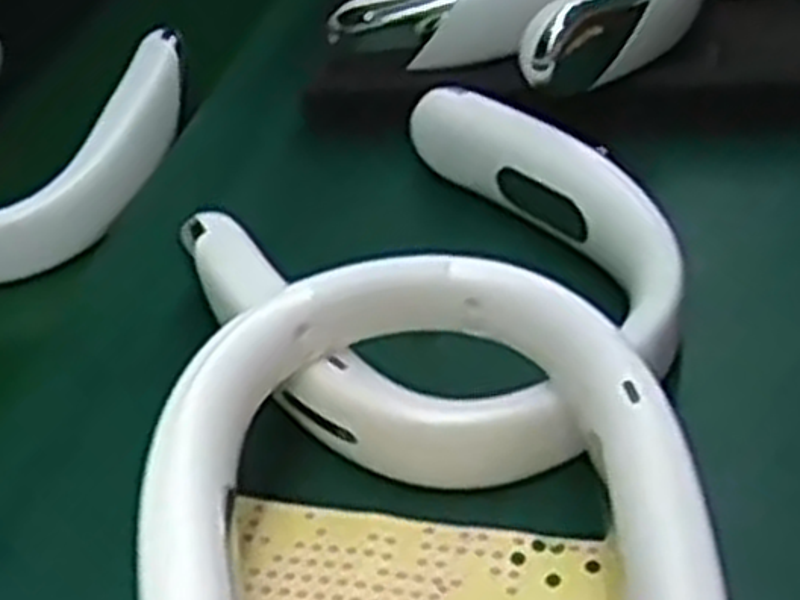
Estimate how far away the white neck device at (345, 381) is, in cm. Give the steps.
Endpoints: (277, 397), (652, 198)
Actual size ≈ 19.0 cm
Apparent size = sqrt((652 - 277)^2 + (397 - 198)^2) = 425 px
Focal length ≈ 1190 px
Depth = focal length * actual size / apparent size = 1190 * 19.0 / 425 = 53.2 cm
